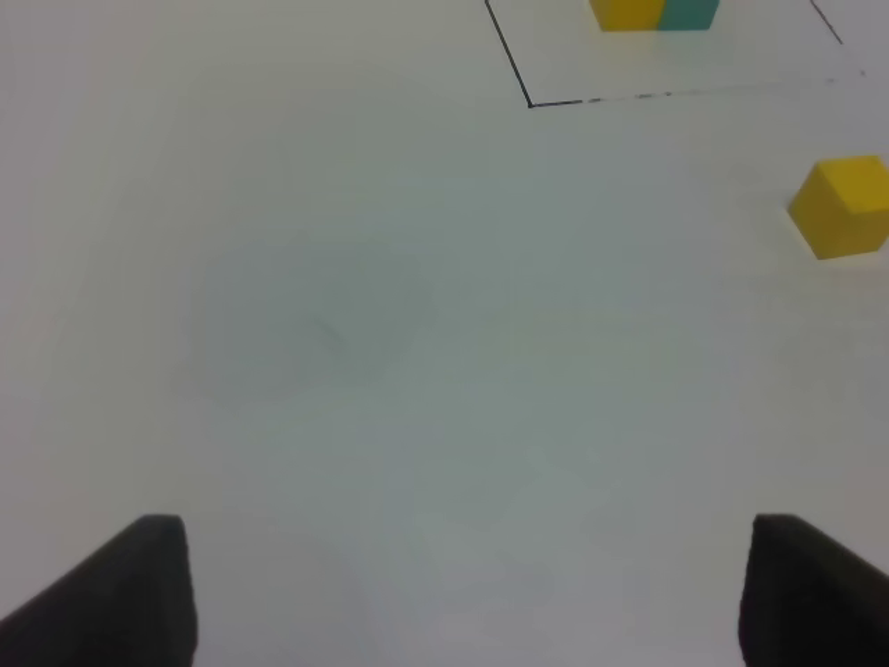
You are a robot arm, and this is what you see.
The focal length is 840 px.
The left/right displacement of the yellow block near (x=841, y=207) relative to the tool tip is 199mm to the right.
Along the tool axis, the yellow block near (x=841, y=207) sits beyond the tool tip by 328mm.
